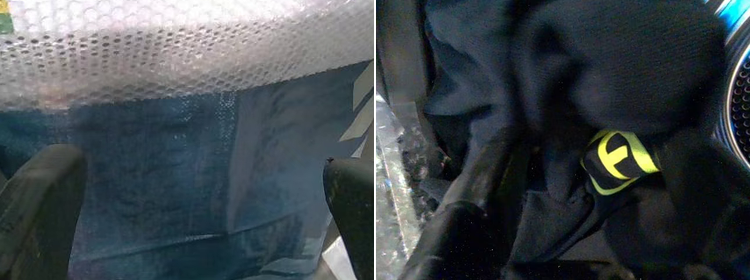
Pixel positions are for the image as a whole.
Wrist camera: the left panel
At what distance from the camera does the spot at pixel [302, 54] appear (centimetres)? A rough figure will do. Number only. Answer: 29
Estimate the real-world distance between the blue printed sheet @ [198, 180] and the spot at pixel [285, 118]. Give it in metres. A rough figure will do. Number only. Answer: 0.11
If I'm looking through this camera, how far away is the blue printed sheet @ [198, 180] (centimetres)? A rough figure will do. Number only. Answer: 36
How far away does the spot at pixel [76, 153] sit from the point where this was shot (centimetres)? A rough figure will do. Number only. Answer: 9
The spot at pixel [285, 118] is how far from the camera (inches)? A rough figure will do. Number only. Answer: 14
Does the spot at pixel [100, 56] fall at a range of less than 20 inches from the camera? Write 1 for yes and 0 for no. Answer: 1
